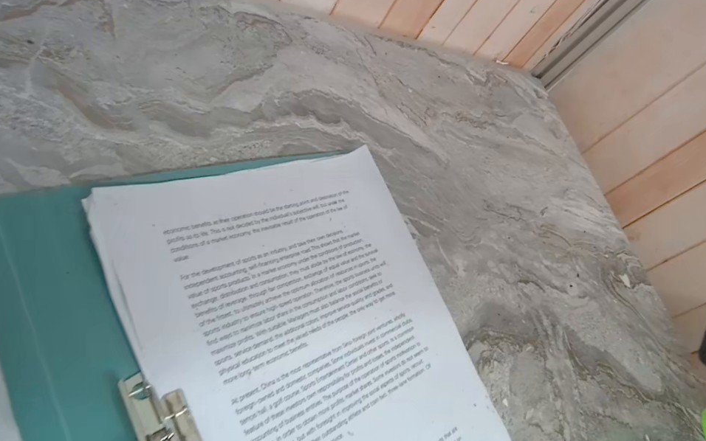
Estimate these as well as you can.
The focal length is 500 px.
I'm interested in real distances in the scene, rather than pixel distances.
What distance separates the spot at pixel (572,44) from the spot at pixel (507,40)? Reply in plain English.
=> The 3D distance between the spot at pixel (572,44) and the spot at pixel (507,40) comes to 12.0 centimetres.
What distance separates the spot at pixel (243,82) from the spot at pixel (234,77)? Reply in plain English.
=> The 3D distance between the spot at pixel (243,82) and the spot at pixel (234,77) comes to 0.7 centimetres.
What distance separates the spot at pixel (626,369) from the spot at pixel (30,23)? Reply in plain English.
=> The 3D distance between the spot at pixel (626,369) and the spot at pixel (30,23) comes to 58.4 centimetres.
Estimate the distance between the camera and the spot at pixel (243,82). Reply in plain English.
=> The scene depth at the spot at pixel (243,82) is 40.1 centimetres.
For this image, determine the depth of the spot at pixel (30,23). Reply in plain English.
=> The distance between the lens and the spot at pixel (30,23) is 32.4 centimetres.
